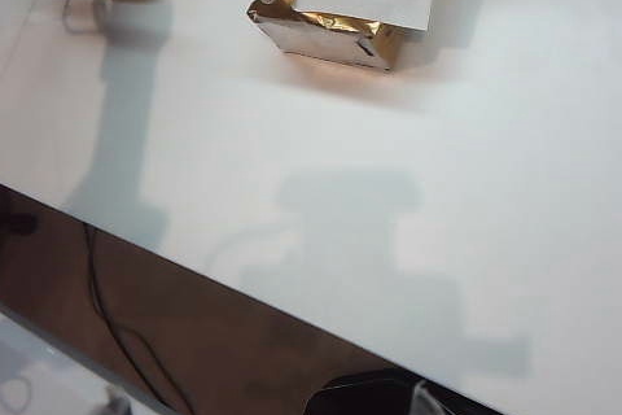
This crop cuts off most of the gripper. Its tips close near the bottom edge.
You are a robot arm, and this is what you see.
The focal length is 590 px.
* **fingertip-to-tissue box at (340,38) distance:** 30.6cm.
